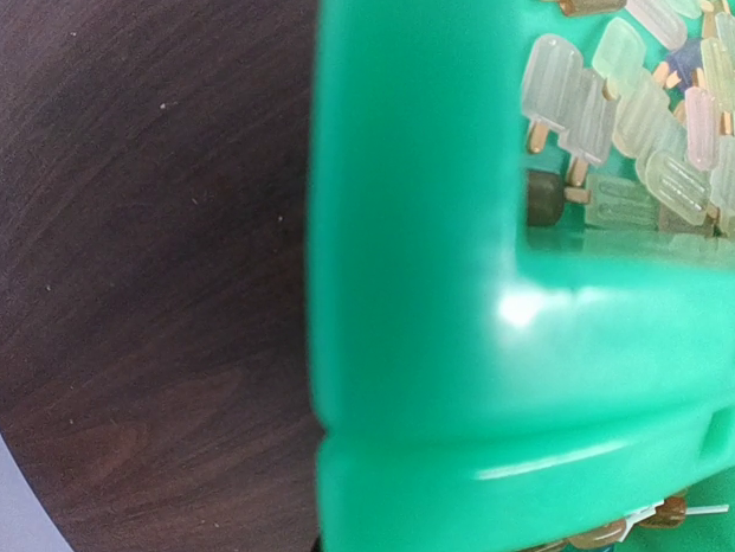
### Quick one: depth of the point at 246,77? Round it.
17 centimetres

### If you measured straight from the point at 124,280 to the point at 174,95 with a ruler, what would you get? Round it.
10 centimetres

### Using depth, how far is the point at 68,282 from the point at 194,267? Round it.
9 centimetres

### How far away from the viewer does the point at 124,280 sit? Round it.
18 centimetres

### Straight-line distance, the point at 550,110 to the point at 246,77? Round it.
14 centimetres

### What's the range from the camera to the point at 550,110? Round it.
9 centimetres

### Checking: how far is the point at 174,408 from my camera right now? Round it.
19 centimetres

